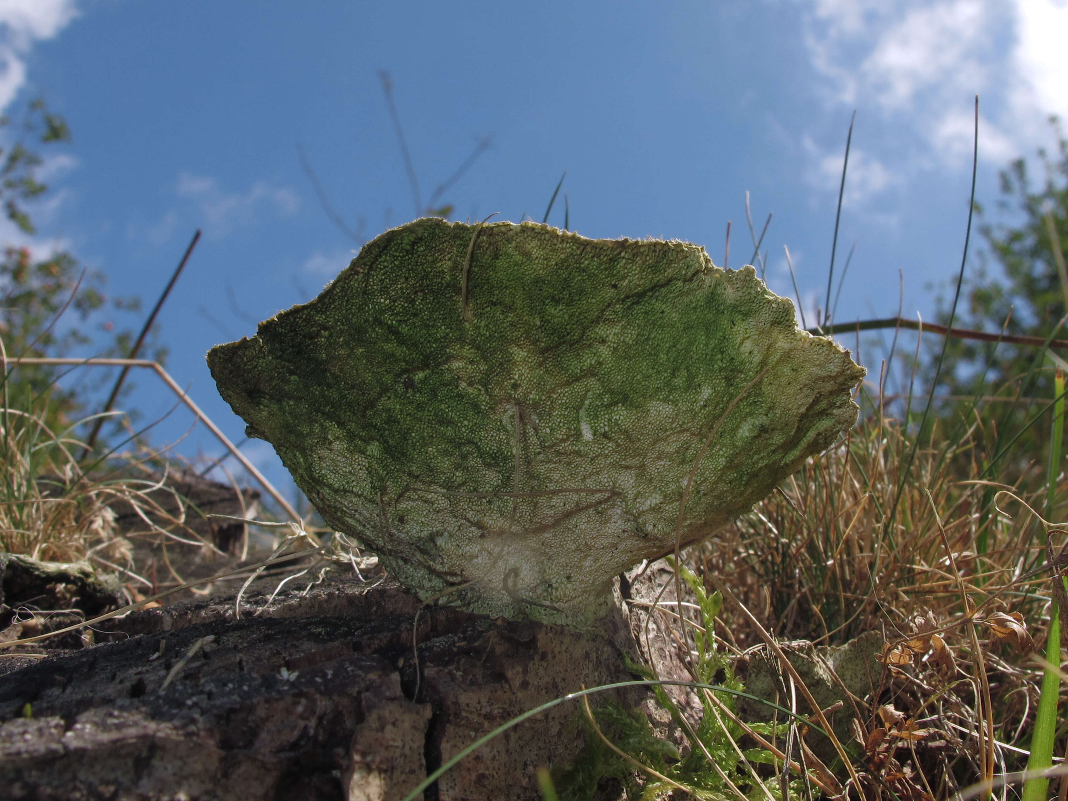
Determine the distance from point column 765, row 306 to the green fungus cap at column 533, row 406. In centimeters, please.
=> 2.7 centimeters
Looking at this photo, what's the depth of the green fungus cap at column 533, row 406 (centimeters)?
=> 9.3 centimeters
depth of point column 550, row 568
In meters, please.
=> 0.103 meters
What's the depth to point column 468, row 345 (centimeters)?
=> 9.0 centimeters
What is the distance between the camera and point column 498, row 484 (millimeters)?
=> 98 millimeters
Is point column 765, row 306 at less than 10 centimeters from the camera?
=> yes
